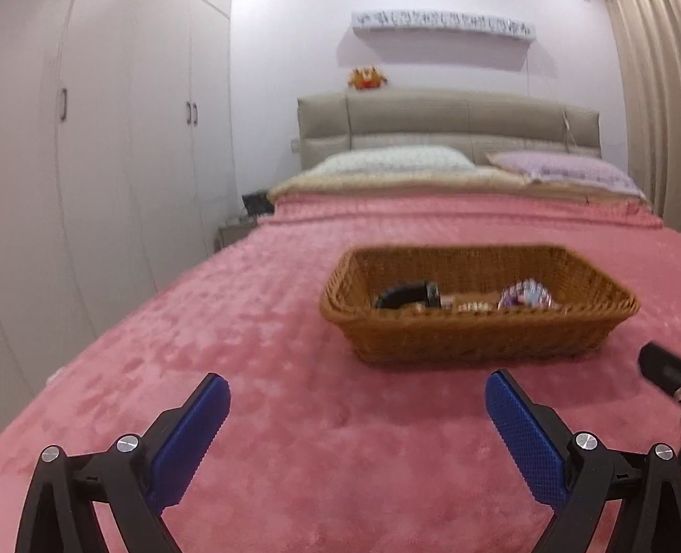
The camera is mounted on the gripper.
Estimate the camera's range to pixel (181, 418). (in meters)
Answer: 0.078 meters.
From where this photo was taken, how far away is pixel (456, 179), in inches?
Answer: 43.8 inches.
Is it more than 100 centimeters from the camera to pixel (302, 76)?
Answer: Yes.
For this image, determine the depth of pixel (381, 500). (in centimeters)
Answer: 14.0 centimeters.
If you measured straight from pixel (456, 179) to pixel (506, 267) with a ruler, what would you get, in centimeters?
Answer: 86.7 centimeters.
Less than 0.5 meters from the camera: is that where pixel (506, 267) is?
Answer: Yes.
